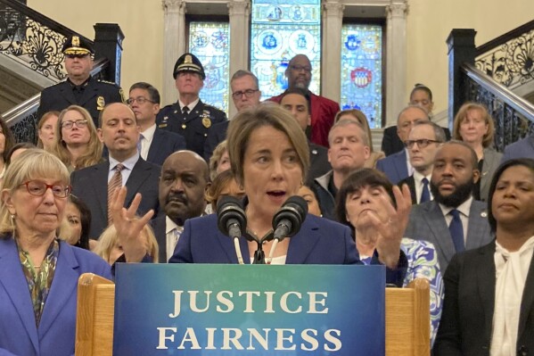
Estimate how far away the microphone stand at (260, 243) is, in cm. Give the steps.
Opposite edges: (252, 233), (253, 263)
Actual size across the view: about 7.4 cm
Apparent size = sqrt((253 - 252)^2 + (263 - 233)^2) = 30 px
Focal length: about 1150 px
Distance = focal length * actual size / apparent size = 1150 * 7.4 / 30 = 283.7 cm
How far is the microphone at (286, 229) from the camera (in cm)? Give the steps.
Opposite edges: (307, 205), (265, 260)
Actual size across the view: about 17.1 cm
Apparent size = sqrt((307 - 265)^2 + (260 - 205)^2) = 69 px
Distance = focal length * actual size / apparent size = 1150 * 17.1 / 69 = 285.0 cm
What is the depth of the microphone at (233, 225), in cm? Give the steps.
Opposite edges: (233, 196), (238, 263)
Actual size across the view: about 16.8 cm
Apparent size = sqrt((238 - 233)^2 + (263 - 196)^2) = 67 px
Distance = focal length * actual size / apparent size = 1150 * 16.8 / 67 = 288.4 cm
